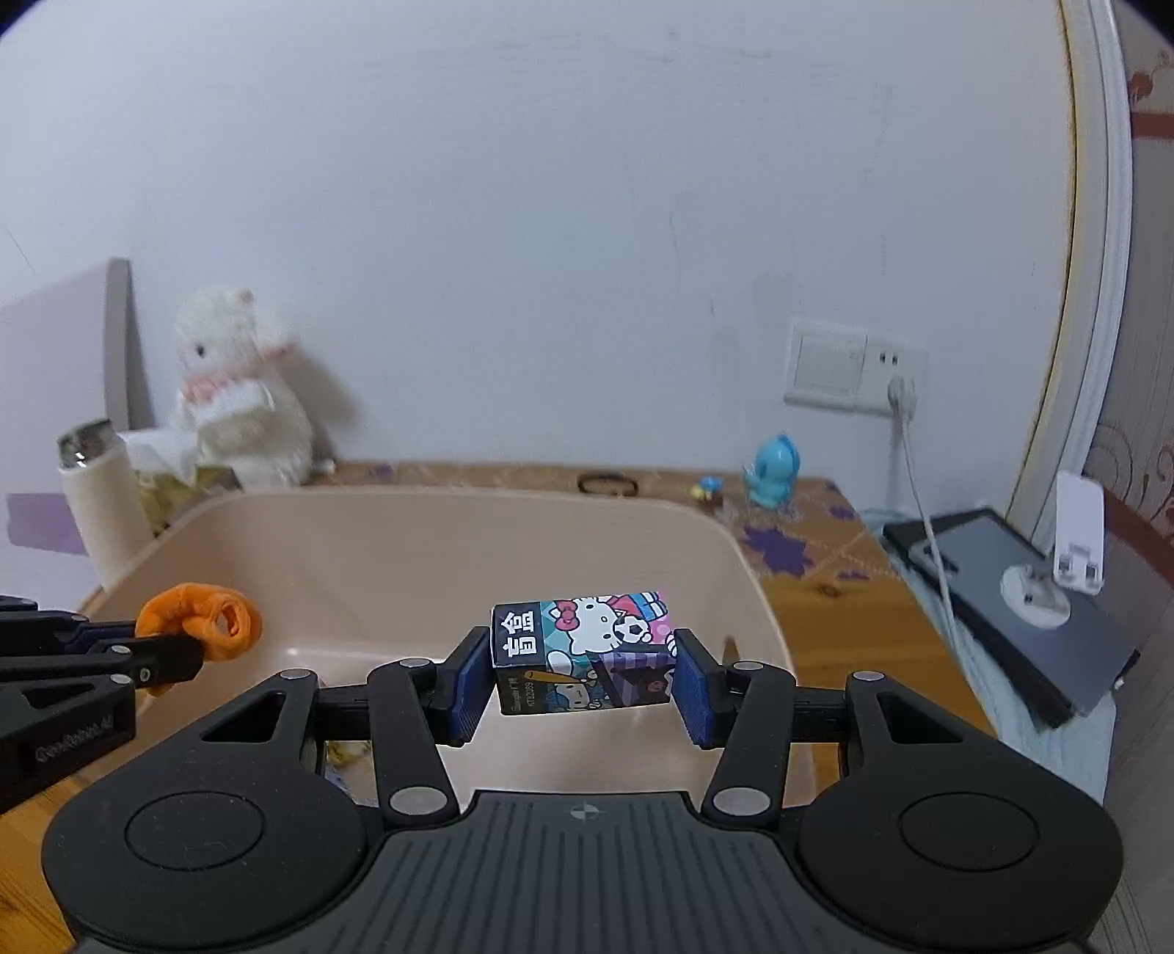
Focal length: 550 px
To make the blue toy's bounding box enclose the tablet as well, do you extend it on the left or right side?
1: left
2: right
2
After exchanging the two side halves of this picture, would the left half contain the blue toy?
1: no
2: yes
2
If the left and right halves of the photo were swapped, would the tablet end up in the left half?
1: yes
2: no
1
